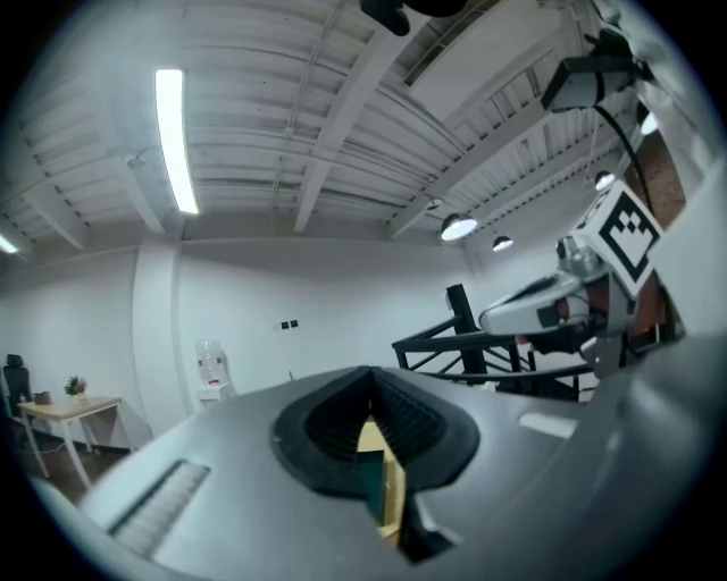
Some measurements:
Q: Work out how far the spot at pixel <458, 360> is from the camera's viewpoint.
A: It's roughly 1.409 m from the lens.
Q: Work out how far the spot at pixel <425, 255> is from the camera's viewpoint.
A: It's roughly 3.679 m from the lens.
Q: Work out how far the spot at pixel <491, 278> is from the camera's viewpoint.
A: It's roughly 4.615 m from the lens.
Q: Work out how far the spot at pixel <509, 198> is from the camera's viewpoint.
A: It's roughly 2.615 m from the lens.
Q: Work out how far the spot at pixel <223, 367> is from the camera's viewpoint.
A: It's roughly 1.300 m from the lens.
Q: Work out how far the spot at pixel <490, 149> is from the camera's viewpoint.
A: It's roughly 1.428 m from the lens.
